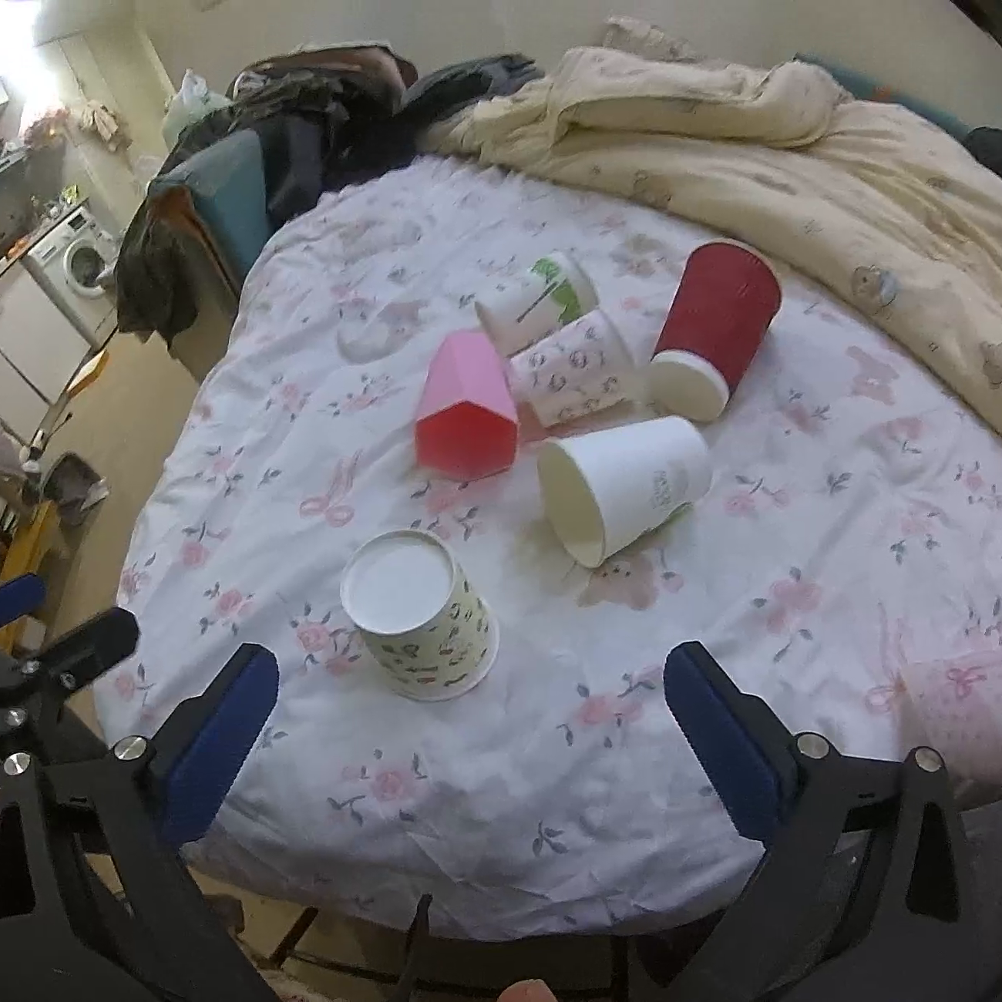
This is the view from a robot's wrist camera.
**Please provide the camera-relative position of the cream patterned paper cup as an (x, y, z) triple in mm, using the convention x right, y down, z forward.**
(-18, 42, 190)

